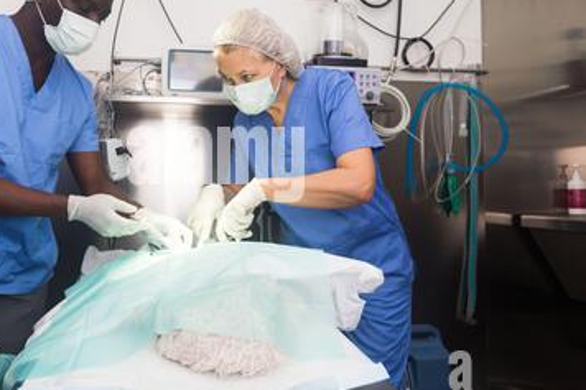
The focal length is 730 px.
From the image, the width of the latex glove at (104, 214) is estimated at 0.1 m.
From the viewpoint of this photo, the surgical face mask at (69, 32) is 1.7 m away.
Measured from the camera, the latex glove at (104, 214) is 1.7 m away.
